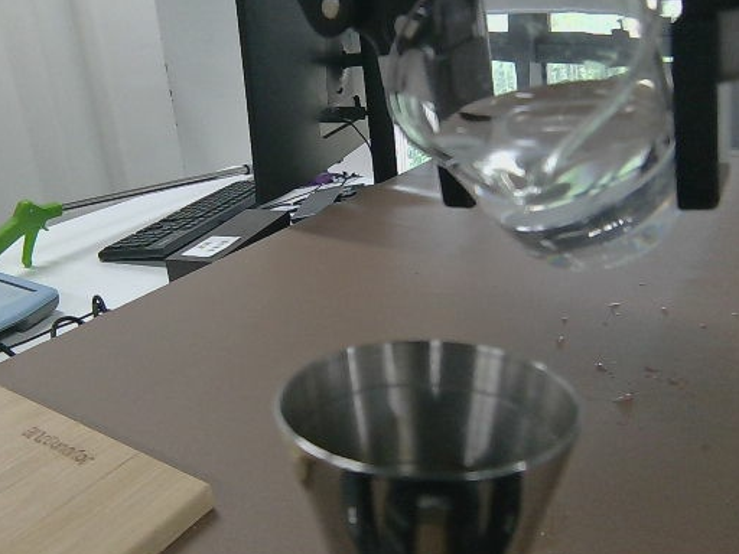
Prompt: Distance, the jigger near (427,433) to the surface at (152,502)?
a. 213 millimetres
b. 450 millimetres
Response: a

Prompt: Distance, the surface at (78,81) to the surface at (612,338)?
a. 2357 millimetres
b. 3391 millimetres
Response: a

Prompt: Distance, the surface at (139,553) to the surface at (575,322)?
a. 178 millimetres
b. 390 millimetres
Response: b

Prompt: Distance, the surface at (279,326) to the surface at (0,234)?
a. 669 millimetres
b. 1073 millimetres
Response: a

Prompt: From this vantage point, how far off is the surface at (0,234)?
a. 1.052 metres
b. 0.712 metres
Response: a

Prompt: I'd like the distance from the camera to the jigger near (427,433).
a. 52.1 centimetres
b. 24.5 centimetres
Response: b

